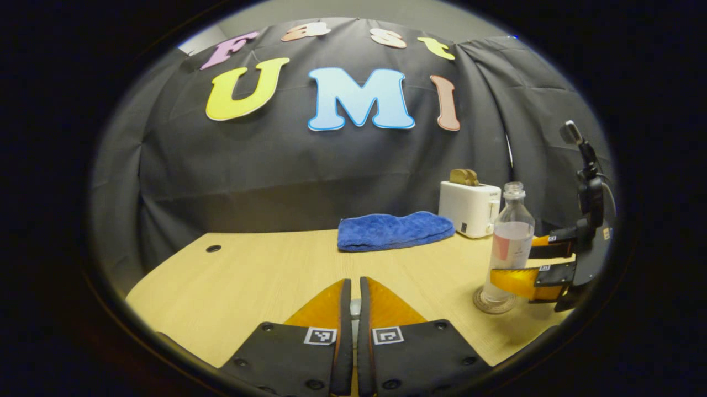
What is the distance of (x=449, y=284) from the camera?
10.43 inches

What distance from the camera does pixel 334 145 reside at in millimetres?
543

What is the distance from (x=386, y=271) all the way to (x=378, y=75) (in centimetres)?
74.2

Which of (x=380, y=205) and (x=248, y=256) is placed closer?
(x=248, y=256)

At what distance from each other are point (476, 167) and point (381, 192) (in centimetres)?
47.4

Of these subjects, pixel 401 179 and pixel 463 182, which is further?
pixel 401 179

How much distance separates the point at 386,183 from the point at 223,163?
58.7cm

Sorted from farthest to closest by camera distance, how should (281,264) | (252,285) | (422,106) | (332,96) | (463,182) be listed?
(422,106)
(332,96)
(463,182)
(281,264)
(252,285)

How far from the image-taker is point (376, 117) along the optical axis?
0.536 m

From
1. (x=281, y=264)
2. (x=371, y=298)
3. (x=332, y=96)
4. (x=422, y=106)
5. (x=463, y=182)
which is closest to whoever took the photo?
(x=371, y=298)

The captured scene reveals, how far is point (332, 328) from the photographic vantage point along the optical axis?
6.3 centimetres

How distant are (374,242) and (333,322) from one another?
1.300 feet

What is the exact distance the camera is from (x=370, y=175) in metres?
0.582

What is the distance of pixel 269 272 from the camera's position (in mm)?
341

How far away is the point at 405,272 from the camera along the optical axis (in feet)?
1.090

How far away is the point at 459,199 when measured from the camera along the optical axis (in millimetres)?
467

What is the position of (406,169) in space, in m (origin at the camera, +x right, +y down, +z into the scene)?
(0.190, -0.140, 0.594)

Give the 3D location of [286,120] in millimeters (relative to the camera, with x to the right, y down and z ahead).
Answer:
(-223, -319, 503)

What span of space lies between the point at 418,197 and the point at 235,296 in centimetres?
65.5

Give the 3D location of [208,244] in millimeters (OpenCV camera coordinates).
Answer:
(-510, 164, 453)

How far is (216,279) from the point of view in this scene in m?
0.278

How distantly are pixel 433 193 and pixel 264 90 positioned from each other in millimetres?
768
